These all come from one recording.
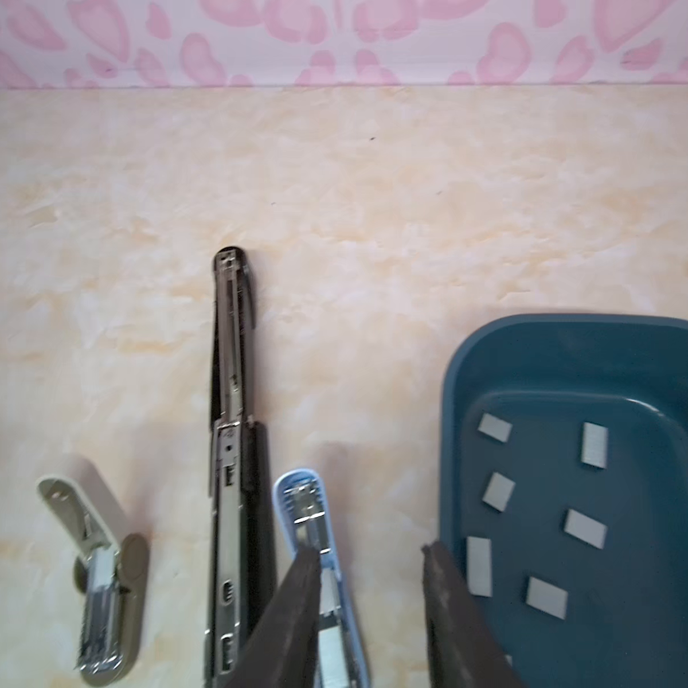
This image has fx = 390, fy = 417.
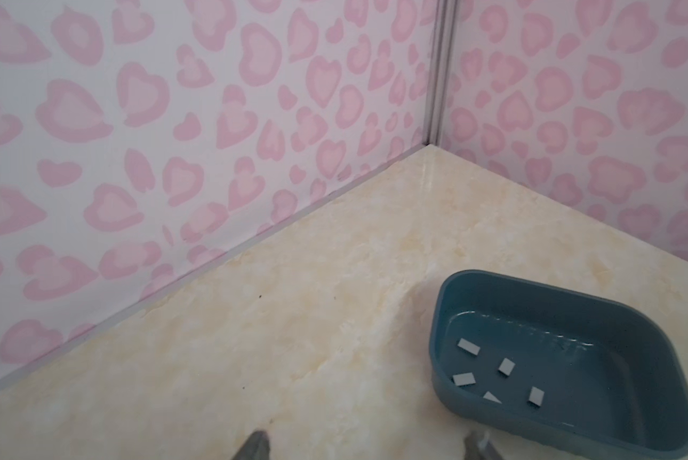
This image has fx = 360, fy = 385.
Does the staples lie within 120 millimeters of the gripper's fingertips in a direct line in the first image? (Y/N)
N
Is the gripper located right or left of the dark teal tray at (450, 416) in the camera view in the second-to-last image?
left
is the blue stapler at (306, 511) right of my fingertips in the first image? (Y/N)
N
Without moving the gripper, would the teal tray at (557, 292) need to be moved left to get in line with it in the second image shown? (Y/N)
Y
